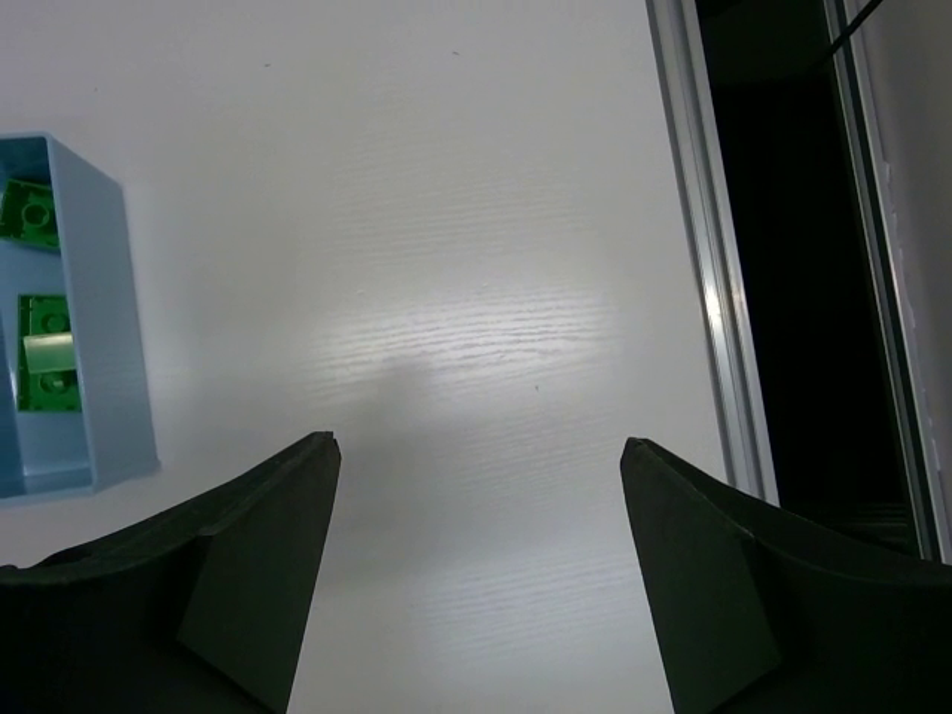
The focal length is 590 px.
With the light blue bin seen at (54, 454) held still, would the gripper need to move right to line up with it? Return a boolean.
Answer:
False
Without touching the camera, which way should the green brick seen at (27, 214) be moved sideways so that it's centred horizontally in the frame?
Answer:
right
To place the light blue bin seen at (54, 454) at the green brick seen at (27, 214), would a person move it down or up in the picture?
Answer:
up
